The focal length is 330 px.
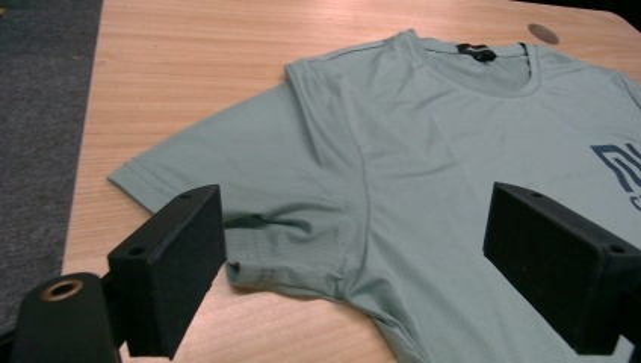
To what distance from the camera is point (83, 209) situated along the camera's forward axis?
189 mm

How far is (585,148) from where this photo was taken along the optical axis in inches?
13.19

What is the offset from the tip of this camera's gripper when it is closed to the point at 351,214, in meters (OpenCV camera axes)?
(0.011, 0.014, 0.109)

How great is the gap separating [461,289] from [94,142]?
0.258 metres

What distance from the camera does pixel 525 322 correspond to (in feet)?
0.697

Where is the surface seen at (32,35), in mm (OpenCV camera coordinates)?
(-901, -456, 1019)

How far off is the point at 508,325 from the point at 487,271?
0.035 m

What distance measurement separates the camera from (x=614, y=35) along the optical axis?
52.7 centimetres

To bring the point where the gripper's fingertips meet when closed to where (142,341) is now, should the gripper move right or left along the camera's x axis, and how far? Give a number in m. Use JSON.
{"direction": "left", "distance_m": 0.045}

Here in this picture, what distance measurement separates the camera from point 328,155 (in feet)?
0.829

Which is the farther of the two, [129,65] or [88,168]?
[129,65]

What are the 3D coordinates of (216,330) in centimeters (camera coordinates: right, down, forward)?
(-5.5, 7.8, 17.1)

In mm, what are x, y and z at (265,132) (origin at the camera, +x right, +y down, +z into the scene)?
(-43, -38, 251)

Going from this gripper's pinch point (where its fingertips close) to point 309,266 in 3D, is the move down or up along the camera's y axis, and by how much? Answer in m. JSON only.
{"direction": "down", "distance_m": 0.043}

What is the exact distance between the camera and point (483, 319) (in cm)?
20.6

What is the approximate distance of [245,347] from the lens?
0.558 ft

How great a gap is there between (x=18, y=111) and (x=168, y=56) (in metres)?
0.917

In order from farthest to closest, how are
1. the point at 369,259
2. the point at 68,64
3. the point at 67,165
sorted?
the point at 68,64, the point at 67,165, the point at 369,259

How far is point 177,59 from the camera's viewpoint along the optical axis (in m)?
0.272

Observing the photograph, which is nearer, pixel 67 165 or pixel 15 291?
pixel 15 291

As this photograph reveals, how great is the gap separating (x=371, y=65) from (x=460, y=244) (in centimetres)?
19.3

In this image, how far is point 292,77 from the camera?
287 mm

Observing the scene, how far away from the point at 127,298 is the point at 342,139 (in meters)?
0.212

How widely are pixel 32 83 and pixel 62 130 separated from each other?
199 millimetres

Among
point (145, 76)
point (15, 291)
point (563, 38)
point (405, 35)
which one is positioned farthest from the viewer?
point (15, 291)

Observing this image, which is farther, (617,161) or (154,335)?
(617,161)

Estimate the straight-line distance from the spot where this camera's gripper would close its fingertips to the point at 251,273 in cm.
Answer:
8.8
